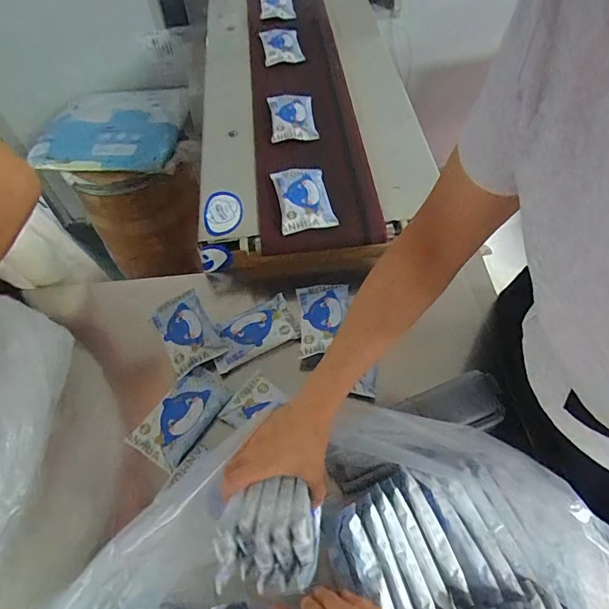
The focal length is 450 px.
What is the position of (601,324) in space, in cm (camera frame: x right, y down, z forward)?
(16.6, 1.1, 25.2)

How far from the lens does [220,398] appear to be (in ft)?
2.11

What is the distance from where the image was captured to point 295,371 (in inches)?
27.35

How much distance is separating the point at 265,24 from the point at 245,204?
596 millimetres

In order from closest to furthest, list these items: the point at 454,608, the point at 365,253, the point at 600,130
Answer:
1. the point at 600,130
2. the point at 454,608
3. the point at 365,253

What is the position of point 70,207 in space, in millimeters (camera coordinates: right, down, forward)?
(-900, -373, 1740)

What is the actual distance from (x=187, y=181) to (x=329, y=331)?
825mm

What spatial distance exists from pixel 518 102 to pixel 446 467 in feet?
1.27

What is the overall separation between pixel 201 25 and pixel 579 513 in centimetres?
162.3

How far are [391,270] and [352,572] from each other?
1.053ft

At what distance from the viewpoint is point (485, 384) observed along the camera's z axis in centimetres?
62.0

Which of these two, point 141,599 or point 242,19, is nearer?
point 141,599

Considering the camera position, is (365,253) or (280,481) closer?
(280,481)

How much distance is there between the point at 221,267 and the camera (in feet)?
2.58

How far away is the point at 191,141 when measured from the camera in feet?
4.05

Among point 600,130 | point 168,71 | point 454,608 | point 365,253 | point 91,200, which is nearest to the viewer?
point 600,130

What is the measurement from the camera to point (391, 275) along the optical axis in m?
0.44

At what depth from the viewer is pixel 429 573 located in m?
0.46

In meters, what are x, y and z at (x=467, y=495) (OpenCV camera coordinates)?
(0.178, 0.208, 0.493)

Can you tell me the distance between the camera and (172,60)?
1.42m

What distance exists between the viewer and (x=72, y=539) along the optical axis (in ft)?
2.16

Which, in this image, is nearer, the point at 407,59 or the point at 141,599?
the point at 141,599

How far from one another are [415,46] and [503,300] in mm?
1225
